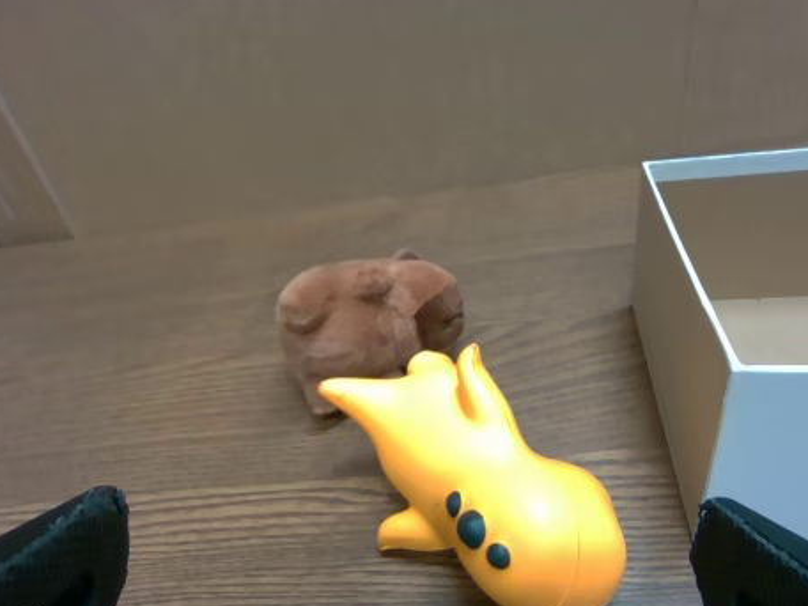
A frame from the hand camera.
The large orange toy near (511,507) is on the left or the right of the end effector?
right
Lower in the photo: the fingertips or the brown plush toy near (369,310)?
the fingertips
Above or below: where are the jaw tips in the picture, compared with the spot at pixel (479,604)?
above
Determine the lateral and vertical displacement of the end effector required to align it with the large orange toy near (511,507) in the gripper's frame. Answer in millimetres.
right by 34 mm, down by 79 mm
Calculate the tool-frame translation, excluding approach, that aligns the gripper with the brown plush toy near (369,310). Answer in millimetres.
left by 26 mm, down by 70 mm
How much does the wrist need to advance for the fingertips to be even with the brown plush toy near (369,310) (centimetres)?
about 22.3 cm
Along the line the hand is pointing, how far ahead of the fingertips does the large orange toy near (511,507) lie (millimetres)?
about 83 mm
